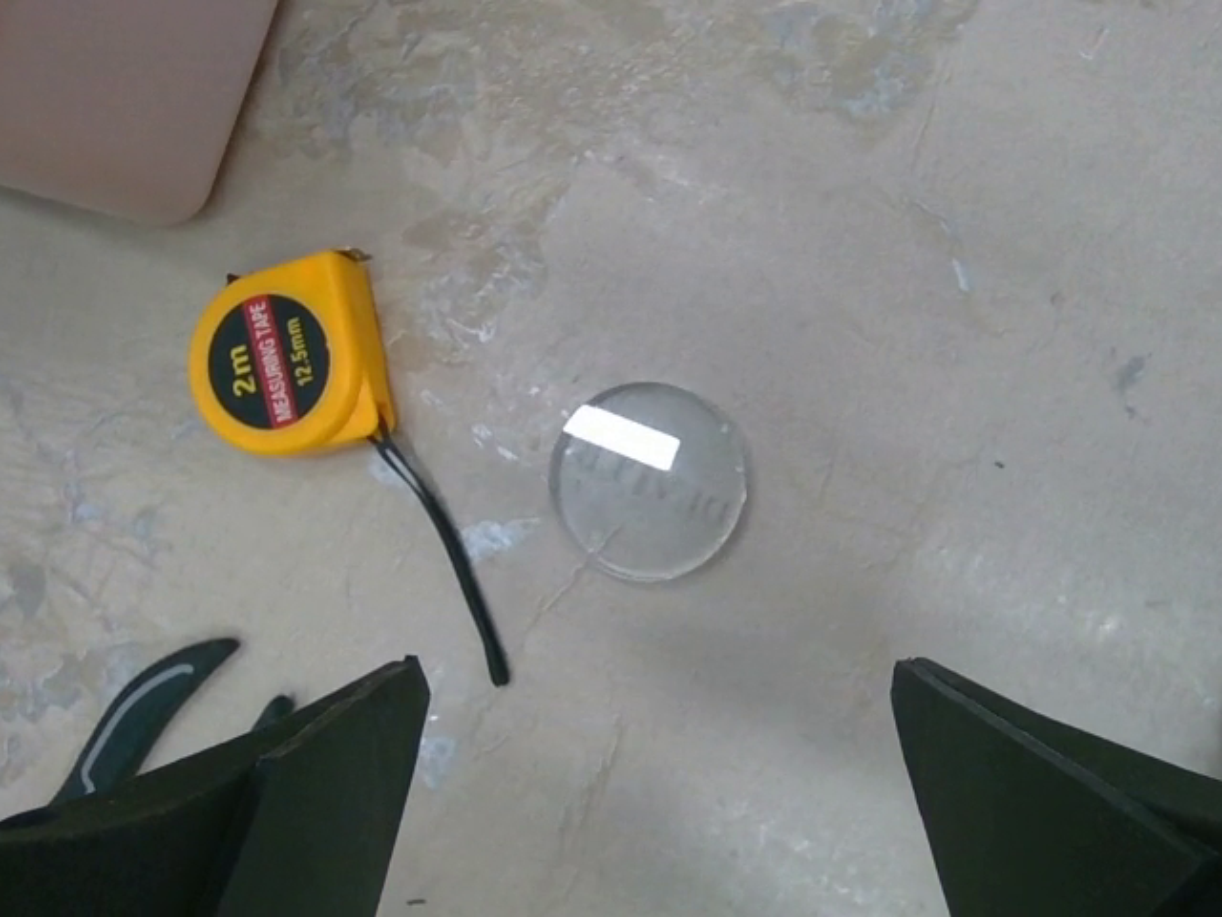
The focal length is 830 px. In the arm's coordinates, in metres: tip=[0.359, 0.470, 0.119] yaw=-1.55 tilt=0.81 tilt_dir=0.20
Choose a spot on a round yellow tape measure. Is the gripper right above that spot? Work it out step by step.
Round yellow tape measure: at (289, 354)
Spot straight below the gripper: (719, 611)
Offset right in the image ~ -0.124 m
Offset up in the image ~ 0.076 m
Image right, in the arm's axes = (cos(yaw), sin(yaw)) = (cos(-1.55), sin(-1.55)) = (0.021, -1.000)
Image up, in the arm's axes = (-sin(yaw), cos(yaw)) = (1.000, 0.021)
Move = offset right * image right + offset up * image up = -0.124 * (0.021, -1.000) + 0.076 * (1.000, 0.021) = (0.073, 0.126) m
Goal = tip + move = (0.359, 0.470) + (0.073, 0.126) = (0.432, 0.596) m
Distance to move = sqrt(0.073**2 + 0.126**2) = 0.146 m
Lined up (within 0.02 m)? 0.146 >= 0.02, so no
